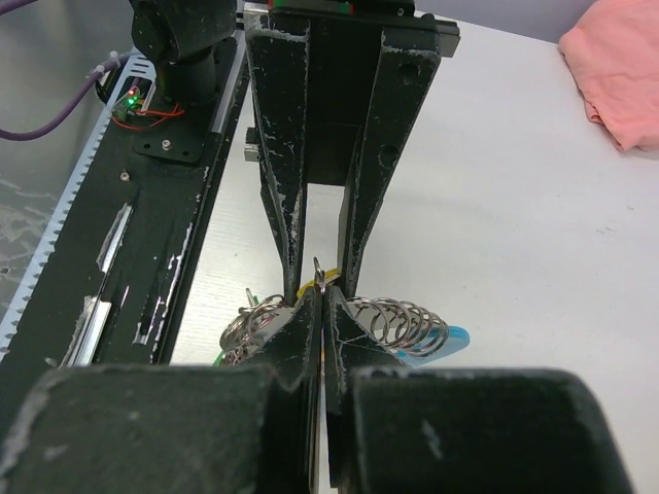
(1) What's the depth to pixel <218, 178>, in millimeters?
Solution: 423 mm
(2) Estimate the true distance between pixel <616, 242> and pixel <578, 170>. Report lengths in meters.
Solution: 0.103 m
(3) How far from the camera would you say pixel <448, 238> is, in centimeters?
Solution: 43.5 cm
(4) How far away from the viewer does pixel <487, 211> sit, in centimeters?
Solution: 45.8 cm
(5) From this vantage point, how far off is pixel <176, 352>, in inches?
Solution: 13.6 in
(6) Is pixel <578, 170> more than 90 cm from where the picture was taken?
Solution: No
